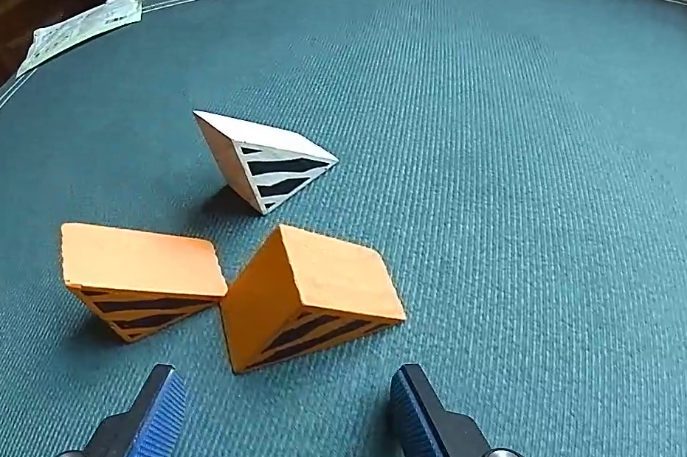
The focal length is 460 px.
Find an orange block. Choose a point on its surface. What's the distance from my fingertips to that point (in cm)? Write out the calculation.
Where the fingertips would meet: at (294, 380), depth ~ 12.9 cm
Orange block: at (310, 290), depth ~ 12.3 cm
Forward = object depth - fingertip depth = 12.3 - 12.9 = -0.6 cm
Right of the fingertips ~ 0.4 cm
Down from the fingertips ~ -2.7 cm
Straight-line distance = sqrt(forward**2 + right**2 + down**2) = sqrt((-0.6)**2 + 0.4**2 + (-2.7)**2) = 2.8 cm
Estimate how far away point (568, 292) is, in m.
0.130
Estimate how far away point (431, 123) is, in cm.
19.4
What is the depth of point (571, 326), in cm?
12.3
